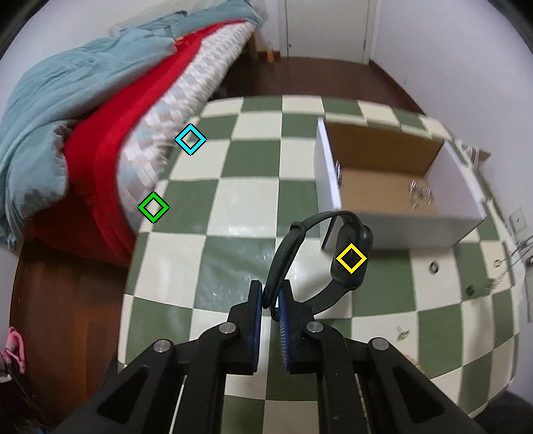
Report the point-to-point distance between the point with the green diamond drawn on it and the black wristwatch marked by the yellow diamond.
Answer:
roughly 0.239 meters
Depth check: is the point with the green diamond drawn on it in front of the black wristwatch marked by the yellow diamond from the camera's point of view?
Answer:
No
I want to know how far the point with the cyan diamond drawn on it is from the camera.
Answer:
Approximately 0.310 meters.
